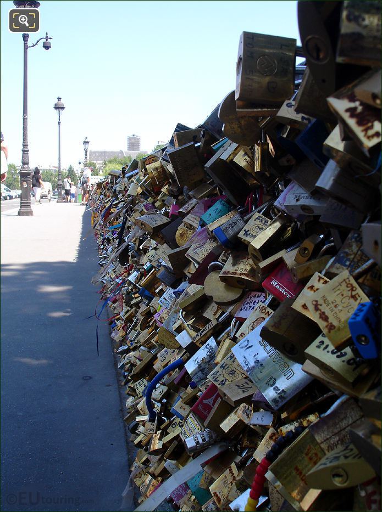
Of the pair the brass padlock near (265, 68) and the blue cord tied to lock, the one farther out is the blue cord tied to lock.
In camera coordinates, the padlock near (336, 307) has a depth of 52.0 centimeters.
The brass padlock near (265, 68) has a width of 5.2 centimeters.
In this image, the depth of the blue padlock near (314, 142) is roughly 58.7 centimeters.
